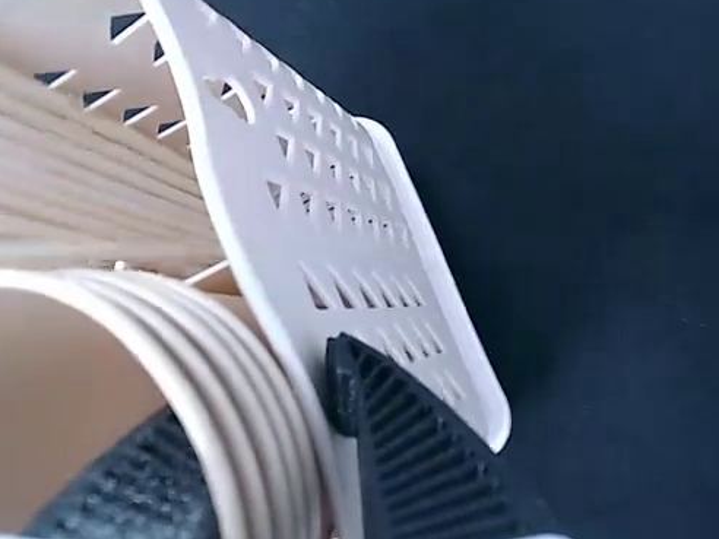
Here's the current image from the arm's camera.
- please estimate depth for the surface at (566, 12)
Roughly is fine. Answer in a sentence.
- From the viewpoint of this photo, the surface at (566, 12) is 29 centimetres away.
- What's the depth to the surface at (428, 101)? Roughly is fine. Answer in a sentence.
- The photo places the surface at (428, 101) at a depth of 30 centimetres.
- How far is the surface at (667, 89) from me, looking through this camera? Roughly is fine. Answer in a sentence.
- Along the camera's viewing axis, the surface at (667, 89) is 29 centimetres out.
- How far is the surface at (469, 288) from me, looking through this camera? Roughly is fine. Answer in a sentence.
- The surface at (469, 288) sits 30 centimetres from the camera.
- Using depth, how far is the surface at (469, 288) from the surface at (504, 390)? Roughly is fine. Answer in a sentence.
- The surface at (504, 390) lies at a distance from the surface at (469, 288) of about 5 centimetres.
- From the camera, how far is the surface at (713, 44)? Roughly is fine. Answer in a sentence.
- In camera coordinates, the surface at (713, 44) has a depth of 28 centimetres.
